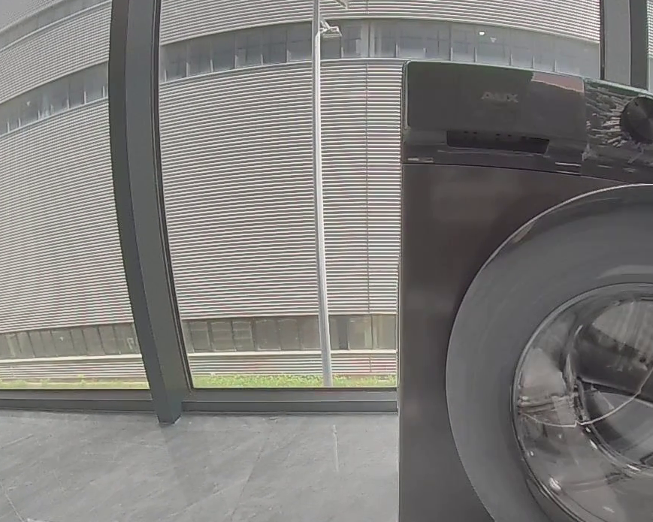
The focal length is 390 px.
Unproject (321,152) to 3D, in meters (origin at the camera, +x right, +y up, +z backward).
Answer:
(-0.018, 0.332, -1.234)

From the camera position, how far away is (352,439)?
109.5cm

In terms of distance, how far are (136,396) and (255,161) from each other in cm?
95.9

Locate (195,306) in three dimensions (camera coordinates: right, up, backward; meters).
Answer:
(-0.461, -0.146, -1.374)

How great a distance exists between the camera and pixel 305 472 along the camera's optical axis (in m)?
0.943

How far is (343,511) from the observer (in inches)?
30.74

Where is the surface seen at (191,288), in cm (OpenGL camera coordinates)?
(-46.8, -8.2, -136.6)

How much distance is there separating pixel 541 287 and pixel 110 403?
1567 millimetres

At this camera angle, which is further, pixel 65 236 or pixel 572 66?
pixel 65 236

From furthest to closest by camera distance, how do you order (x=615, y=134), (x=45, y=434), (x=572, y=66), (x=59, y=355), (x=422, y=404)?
(x=59, y=355) → (x=45, y=434) → (x=572, y=66) → (x=422, y=404) → (x=615, y=134)

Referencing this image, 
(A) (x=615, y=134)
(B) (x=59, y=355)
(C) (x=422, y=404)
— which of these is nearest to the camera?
(A) (x=615, y=134)

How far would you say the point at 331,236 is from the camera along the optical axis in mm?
1267

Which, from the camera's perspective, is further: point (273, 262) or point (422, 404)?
point (273, 262)

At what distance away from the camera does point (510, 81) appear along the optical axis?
0.422 metres

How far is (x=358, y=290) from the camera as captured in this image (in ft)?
4.190

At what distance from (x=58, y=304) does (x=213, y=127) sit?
90.6cm

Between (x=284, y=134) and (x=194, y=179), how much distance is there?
326 mm

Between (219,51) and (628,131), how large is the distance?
3.926ft

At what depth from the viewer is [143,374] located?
4.674 feet

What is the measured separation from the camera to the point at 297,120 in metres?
1.232

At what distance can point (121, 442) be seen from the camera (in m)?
1.170

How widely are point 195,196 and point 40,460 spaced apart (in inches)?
40.03

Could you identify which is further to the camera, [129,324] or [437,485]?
[129,324]
